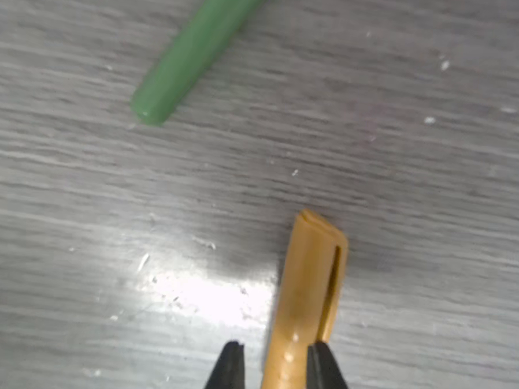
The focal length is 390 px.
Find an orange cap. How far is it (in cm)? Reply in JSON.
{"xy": [309, 283], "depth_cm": 10.5}
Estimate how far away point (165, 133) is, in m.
0.109
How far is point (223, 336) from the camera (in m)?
0.121
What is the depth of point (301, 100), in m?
0.107
